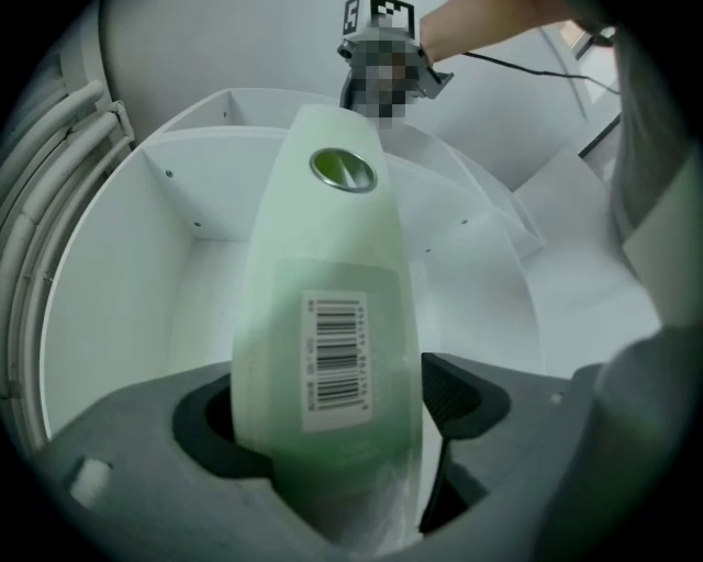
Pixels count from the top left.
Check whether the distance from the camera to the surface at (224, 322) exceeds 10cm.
Yes

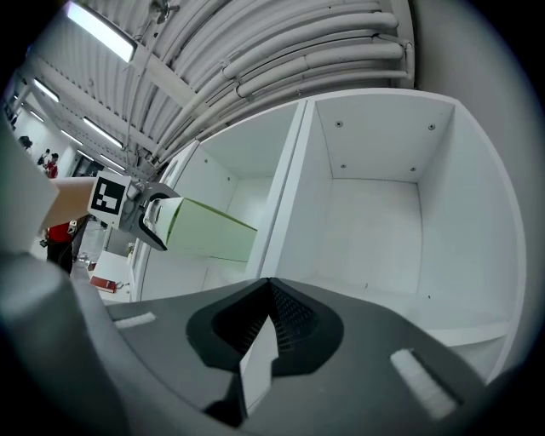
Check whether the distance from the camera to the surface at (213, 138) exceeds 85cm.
No

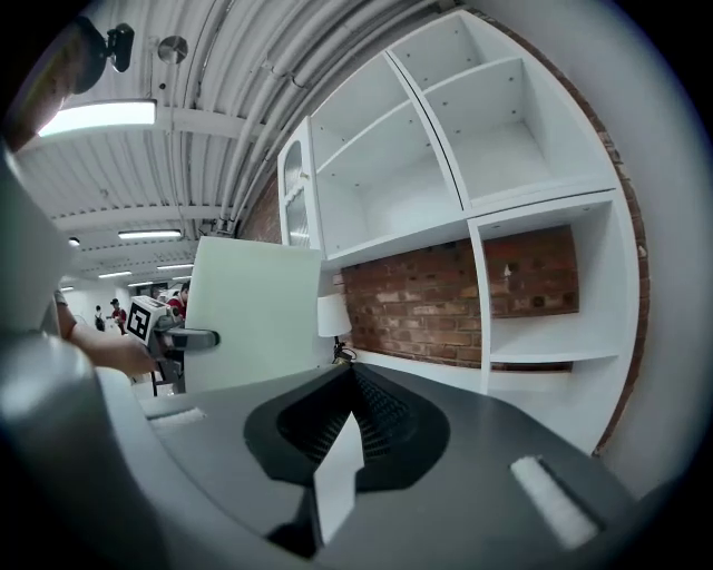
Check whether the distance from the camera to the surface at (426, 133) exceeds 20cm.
Yes

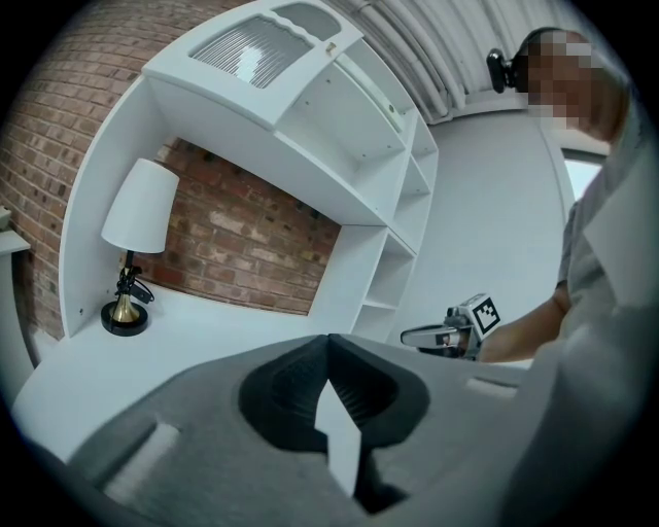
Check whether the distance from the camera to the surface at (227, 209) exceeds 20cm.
Yes

